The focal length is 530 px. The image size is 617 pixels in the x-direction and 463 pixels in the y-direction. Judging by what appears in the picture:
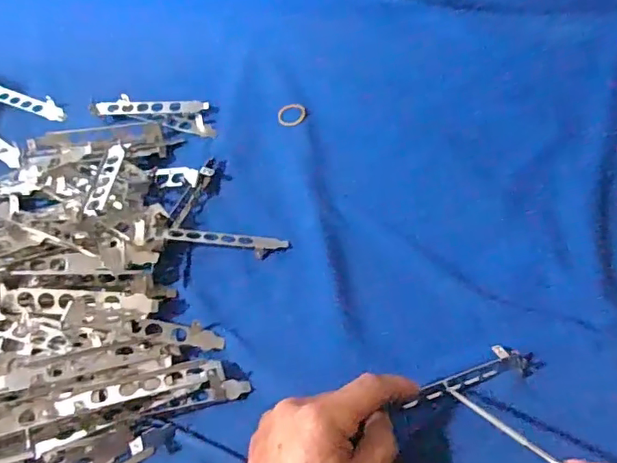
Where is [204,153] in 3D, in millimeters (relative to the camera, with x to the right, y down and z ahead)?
(-106, -80, 539)

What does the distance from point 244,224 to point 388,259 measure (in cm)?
13.2

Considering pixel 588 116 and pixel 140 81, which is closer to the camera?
pixel 588 116

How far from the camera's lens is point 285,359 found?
40.6 cm

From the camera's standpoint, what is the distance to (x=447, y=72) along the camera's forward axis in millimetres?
622

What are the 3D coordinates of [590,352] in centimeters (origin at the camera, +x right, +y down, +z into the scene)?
(21.2, 9.1, 39.5)

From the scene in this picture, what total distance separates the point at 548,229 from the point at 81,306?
15.41 inches

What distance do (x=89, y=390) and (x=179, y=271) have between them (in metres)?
0.118

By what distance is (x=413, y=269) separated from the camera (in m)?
0.451

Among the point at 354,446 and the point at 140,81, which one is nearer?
the point at 354,446

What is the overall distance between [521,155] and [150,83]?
41.4 centimetres

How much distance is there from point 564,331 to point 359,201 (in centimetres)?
20.1

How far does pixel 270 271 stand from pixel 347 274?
0.066m

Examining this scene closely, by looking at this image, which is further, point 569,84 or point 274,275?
point 569,84

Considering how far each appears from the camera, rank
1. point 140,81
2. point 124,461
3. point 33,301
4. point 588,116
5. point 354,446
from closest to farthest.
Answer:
1. point 354,446
2. point 124,461
3. point 33,301
4. point 588,116
5. point 140,81

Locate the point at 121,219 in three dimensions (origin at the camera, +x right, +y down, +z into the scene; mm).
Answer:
(-161, -10, 456)

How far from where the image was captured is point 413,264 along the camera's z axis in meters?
0.453

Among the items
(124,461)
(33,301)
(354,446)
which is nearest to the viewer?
(354,446)

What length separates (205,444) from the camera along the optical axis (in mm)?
372

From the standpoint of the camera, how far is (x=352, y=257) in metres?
0.458

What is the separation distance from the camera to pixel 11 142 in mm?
559

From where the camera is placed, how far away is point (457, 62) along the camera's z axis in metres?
0.634

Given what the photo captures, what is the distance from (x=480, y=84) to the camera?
0.593 meters
